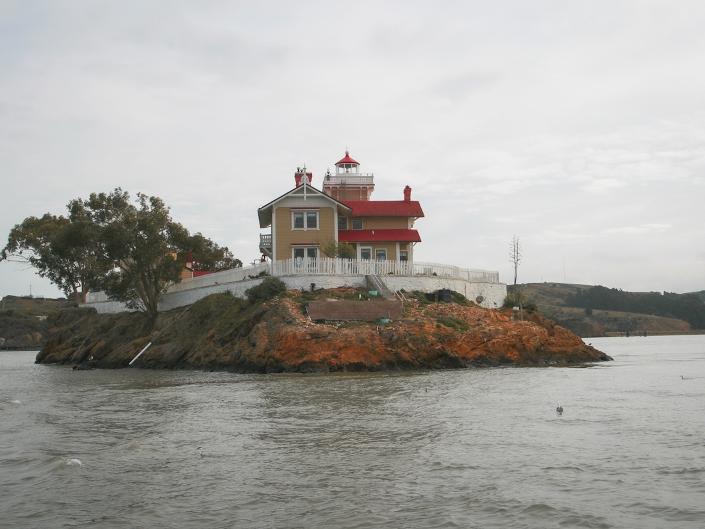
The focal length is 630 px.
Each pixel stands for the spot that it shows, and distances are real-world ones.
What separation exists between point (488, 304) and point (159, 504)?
36.5m

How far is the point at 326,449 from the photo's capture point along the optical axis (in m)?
11.9

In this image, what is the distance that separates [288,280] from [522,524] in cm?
3022

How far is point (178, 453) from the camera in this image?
11.9 meters

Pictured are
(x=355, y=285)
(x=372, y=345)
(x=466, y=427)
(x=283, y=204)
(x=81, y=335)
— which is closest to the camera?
(x=466, y=427)

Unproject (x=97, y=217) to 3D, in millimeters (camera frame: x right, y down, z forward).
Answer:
(-18228, -3390, 45098)

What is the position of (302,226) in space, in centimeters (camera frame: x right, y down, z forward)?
(-354, -274, 4476)

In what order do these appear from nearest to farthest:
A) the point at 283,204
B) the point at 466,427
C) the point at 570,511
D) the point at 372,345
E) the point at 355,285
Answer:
1. the point at 570,511
2. the point at 466,427
3. the point at 372,345
4. the point at 355,285
5. the point at 283,204

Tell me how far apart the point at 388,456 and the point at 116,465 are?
4.77 meters

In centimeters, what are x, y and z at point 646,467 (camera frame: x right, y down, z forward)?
(480, 332, 1016)

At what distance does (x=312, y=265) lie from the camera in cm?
3773

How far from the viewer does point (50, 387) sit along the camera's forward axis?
2685cm

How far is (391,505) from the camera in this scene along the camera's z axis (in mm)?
8444

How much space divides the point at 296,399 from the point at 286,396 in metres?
0.79

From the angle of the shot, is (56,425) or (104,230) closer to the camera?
(56,425)

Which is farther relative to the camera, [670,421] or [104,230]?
[104,230]

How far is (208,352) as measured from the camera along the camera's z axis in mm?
34167

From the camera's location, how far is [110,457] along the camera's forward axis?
11.7m

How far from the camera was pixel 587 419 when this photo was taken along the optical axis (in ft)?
49.1

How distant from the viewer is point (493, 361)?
32.1 meters

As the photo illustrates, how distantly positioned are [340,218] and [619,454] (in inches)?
1493

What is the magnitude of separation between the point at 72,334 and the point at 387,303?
33788 mm

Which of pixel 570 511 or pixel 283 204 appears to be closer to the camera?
pixel 570 511
